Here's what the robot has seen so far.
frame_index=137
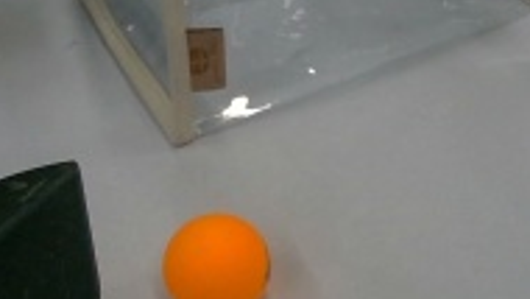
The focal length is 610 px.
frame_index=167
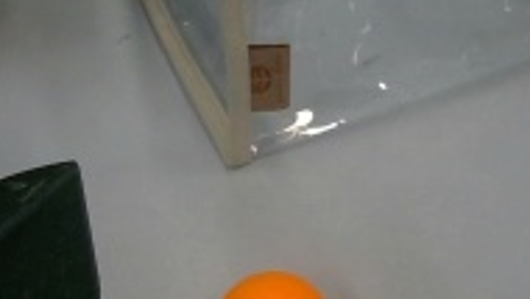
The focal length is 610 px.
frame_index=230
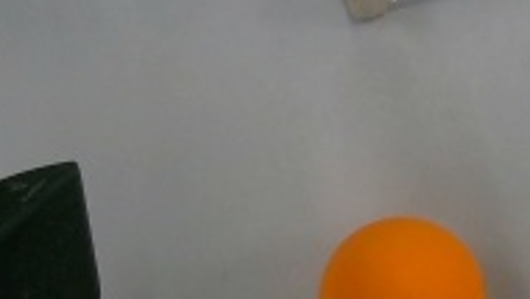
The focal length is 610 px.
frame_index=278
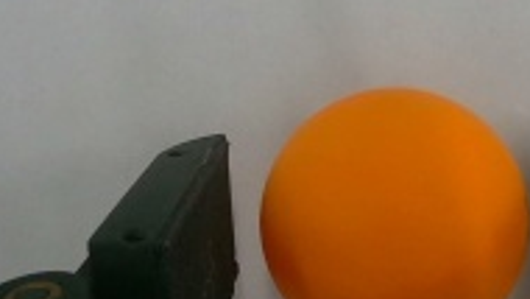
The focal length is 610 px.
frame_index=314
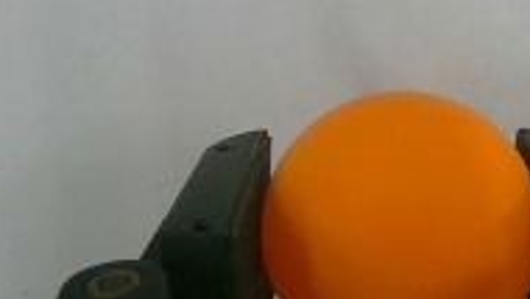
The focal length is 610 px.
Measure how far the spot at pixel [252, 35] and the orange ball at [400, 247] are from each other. 70 millimeters.
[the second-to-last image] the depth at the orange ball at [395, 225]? 79 millimeters.
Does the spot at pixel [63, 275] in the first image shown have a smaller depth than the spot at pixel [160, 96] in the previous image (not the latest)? Yes.
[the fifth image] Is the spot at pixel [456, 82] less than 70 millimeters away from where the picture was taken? No.
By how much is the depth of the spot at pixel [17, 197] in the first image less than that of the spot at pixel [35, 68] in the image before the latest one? 50 millimeters.
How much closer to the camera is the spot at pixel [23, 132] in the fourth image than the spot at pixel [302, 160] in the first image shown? 168 millimeters.
